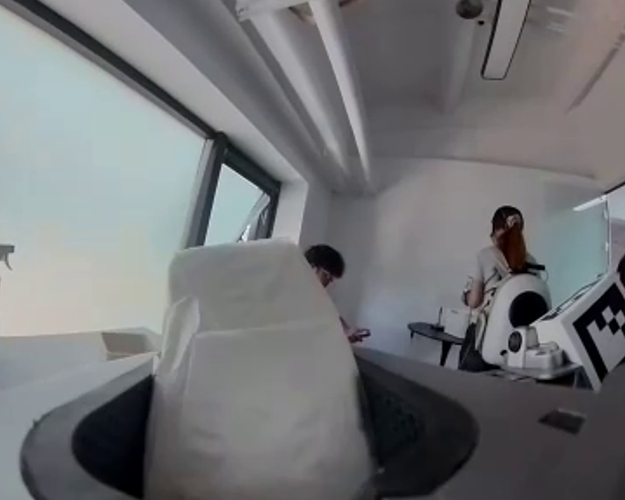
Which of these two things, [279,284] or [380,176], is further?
[380,176]

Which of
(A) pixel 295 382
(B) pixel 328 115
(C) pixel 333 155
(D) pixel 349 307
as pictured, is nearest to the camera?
(A) pixel 295 382

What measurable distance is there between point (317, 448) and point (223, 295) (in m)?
0.06

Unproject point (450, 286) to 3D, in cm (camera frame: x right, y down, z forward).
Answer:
(138.1, 37.5, 259.3)

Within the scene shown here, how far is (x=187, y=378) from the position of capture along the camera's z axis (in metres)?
0.08

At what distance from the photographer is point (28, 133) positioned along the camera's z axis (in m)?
0.51

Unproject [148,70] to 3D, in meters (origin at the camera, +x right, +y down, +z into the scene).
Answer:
(-0.664, -0.764, 0.817)

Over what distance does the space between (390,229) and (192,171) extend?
2137mm

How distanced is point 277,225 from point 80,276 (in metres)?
1.55

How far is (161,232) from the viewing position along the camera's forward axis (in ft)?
3.92

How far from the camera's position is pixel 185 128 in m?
1.23

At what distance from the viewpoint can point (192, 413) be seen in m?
0.07

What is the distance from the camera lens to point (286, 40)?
0.89 meters

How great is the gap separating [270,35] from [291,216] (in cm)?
143.1

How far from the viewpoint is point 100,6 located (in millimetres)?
445

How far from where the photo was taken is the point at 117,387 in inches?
2.63

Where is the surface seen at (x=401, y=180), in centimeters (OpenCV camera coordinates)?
(100.2, -75.4, 287.0)

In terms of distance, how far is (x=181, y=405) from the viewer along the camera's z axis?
76mm

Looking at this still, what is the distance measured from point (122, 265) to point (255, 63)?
1.17 meters

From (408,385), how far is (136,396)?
0.09m

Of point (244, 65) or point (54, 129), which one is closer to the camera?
point (54, 129)

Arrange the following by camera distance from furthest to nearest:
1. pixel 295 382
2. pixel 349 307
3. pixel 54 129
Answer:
pixel 349 307 > pixel 54 129 > pixel 295 382
